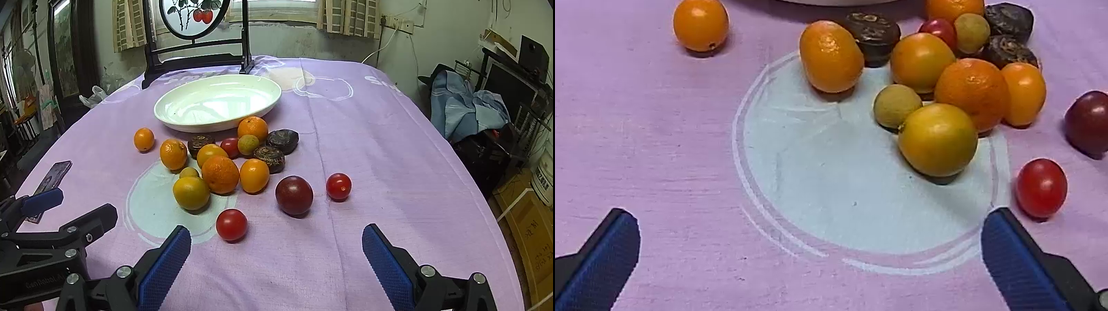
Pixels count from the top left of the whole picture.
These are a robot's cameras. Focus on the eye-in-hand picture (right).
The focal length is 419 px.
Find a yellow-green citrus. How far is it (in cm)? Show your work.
Pixel: (937, 138)
Opposite edges: (921, 174), (955, 106)
Apparent size = sqrt((955 - 921)^2 + (174 - 106)^2) = 76 px
True size: about 3.8 cm
Distance from the camera = focal length * true size / apparent size = 419 * 3.8 / 76 = 20.9 cm
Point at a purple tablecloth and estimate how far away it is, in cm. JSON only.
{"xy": [557, 70], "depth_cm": 25.9}
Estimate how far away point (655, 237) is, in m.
0.183
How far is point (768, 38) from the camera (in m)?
0.290
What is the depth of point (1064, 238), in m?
0.183
